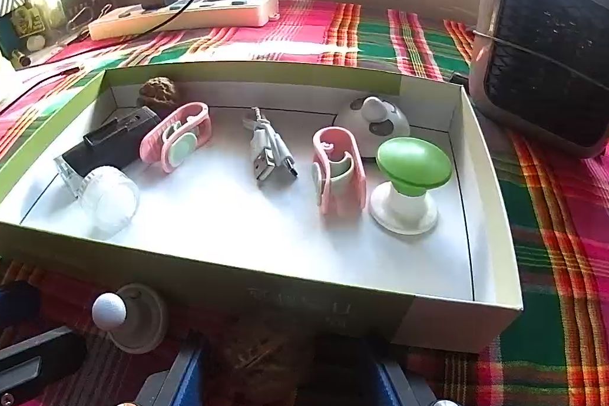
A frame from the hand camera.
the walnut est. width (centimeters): 2.8
